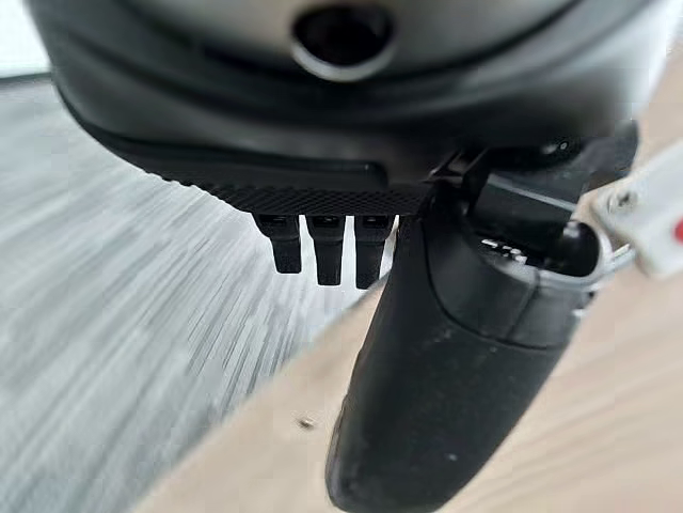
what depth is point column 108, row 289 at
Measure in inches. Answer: 31.0 in
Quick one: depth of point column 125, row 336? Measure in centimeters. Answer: 75.3 cm
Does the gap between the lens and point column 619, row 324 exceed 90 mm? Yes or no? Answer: yes
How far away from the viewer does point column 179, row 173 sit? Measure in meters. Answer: 0.063 m
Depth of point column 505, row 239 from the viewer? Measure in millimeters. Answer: 62 mm
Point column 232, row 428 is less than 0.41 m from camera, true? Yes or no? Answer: yes
